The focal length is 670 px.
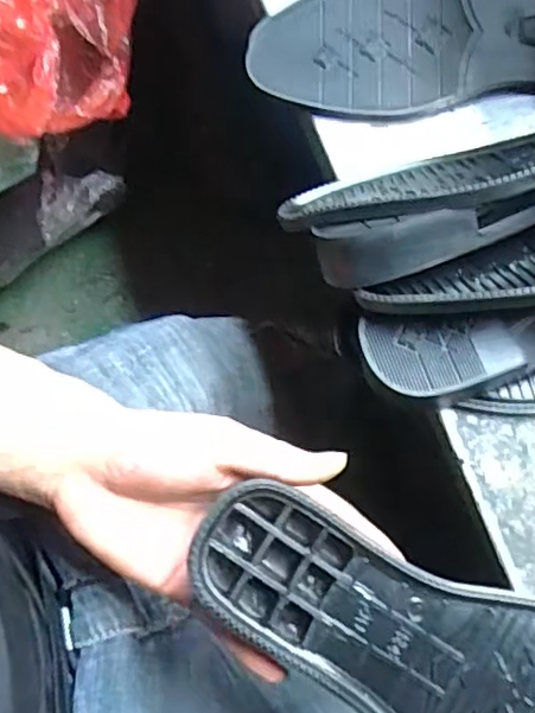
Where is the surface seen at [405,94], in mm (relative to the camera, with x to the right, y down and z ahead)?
(93, -173, 424)

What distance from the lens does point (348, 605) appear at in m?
0.333

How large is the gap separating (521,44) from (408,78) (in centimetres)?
7.8

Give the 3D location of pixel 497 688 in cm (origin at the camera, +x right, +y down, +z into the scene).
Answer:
(11.4, 16.0, 31.7)

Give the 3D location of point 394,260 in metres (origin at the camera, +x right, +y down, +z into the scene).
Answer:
(0.067, -0.049, 0.335)

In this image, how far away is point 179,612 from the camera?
1.598 ft

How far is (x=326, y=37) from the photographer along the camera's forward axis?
43.6 centimetres

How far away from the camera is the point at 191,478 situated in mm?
348

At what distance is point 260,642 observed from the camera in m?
0.330

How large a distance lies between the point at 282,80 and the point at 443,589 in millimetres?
318

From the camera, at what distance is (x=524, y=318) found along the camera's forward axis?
35.3 centimetres

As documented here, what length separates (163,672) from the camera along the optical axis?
0.471 metres

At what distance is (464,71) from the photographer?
41.3 cm

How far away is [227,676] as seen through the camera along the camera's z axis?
0.495 meters
